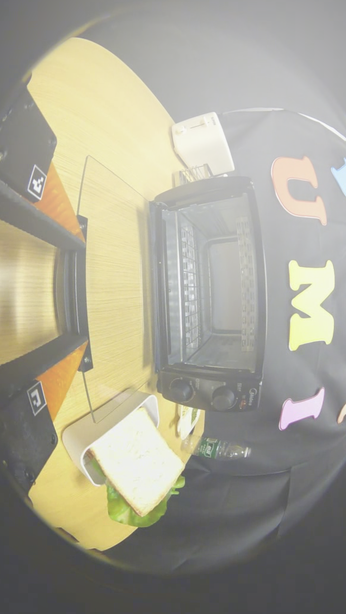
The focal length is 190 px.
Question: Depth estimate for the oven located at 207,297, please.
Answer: About 17.3 inches

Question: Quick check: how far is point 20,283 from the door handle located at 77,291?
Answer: About 2.6 inches

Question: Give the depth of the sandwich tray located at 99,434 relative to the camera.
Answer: About 5.9 inches

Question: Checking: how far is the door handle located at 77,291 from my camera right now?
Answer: About 5.5 inches

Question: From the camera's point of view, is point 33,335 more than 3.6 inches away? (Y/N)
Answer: Y

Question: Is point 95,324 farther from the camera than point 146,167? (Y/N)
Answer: N

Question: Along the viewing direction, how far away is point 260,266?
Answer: About 8.4 inches

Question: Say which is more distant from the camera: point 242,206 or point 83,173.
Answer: Point 242,206

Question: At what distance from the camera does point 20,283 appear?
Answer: About 4.4 inches

